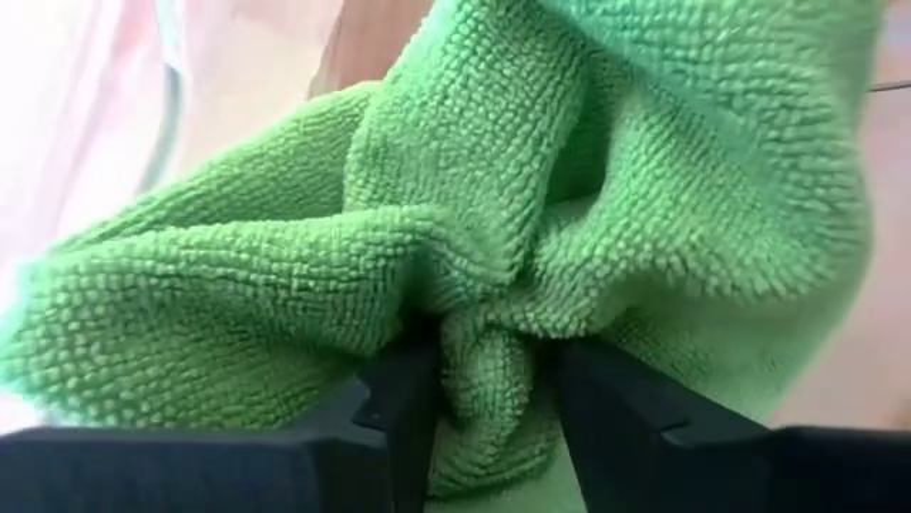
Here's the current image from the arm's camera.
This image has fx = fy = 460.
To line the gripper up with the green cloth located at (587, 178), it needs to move 1.7 centimetres right.
